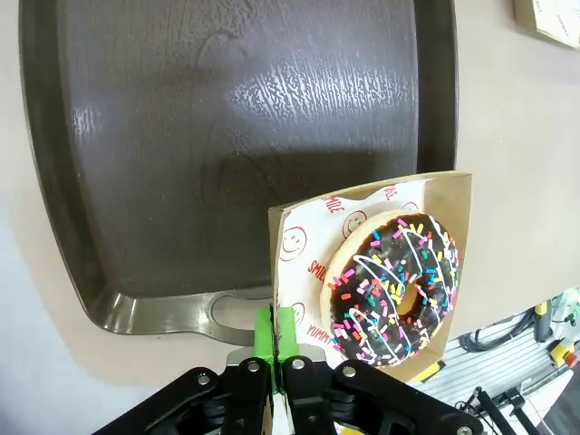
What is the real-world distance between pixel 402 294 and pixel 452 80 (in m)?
0.147

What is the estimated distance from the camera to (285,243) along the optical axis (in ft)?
0.470

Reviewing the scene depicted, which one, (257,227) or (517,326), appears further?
(517,326)

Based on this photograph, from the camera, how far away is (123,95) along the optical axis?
18.5cm

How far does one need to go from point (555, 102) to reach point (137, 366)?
19.68 inches

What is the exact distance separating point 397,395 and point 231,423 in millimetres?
46

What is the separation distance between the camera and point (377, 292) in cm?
16.0

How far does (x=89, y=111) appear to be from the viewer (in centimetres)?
18.5

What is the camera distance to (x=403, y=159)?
9.13 inches

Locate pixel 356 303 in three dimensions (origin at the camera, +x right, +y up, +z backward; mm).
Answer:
(36, -39, -156)

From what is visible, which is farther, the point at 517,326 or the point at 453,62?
the point at 517,326

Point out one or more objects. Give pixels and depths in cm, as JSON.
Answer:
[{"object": "sprinkled chocolate donut", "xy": [396, 276], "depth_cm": 16.4}, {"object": "cardboard box", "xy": [458, 208], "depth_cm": 18.7}]

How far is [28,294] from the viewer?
0.760 feet

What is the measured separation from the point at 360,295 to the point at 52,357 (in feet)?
1.045

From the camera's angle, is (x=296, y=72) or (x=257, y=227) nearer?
(x=296, y=72)

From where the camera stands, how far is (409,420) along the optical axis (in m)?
0.070

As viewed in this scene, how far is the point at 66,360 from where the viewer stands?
0.267m

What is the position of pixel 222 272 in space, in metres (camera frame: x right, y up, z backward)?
(-0.047, -0.037, -0.248)
